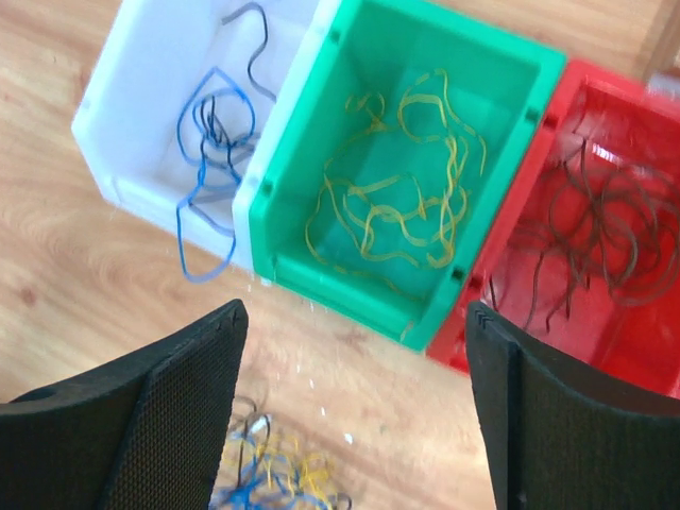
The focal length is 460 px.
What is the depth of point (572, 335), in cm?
29.9
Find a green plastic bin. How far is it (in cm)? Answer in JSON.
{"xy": [396, 39], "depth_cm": 26.9}
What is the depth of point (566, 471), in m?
0.07
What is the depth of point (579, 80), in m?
0.23
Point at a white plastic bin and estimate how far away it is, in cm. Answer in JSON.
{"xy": [171, 39], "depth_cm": 30.1}
